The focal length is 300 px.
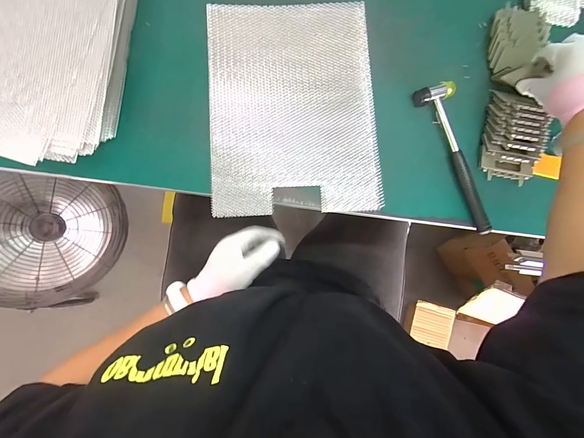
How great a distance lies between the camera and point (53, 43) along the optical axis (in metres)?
0.382

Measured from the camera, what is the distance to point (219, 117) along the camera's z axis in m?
0.446

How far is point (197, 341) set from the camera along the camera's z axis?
264 mm

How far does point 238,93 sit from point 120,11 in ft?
0.600

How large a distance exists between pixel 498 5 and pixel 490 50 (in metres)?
0.078

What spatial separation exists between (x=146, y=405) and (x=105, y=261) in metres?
0.943

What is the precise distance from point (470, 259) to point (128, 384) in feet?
3.943

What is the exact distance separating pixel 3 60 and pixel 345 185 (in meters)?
0.478

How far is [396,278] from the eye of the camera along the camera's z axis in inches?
24.96

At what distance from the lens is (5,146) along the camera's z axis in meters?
0.365

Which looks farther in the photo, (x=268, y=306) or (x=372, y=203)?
(x=372, y=203)

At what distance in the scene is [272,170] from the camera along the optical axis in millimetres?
447

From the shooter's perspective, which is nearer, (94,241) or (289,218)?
(94,241)

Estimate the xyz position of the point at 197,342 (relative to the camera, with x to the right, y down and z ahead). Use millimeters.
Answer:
(-84, 109, 263)

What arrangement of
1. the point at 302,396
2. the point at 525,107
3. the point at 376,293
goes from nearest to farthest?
the point at 302,396
the point at 525,107
the point at 376,293

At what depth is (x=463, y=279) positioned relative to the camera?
115.5 cm

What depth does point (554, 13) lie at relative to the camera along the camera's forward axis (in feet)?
1.621

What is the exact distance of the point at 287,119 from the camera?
0.458 meters

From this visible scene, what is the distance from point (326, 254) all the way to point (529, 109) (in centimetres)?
41.0

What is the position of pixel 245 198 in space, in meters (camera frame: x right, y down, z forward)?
(-0.070, -0.031, 0.444)

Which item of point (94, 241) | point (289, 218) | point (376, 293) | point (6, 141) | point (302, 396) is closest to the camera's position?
point (302, 396)

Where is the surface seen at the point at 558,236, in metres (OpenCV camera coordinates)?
(0.306, 0.020, 0.341)

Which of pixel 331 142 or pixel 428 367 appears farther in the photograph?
pixel 331 142
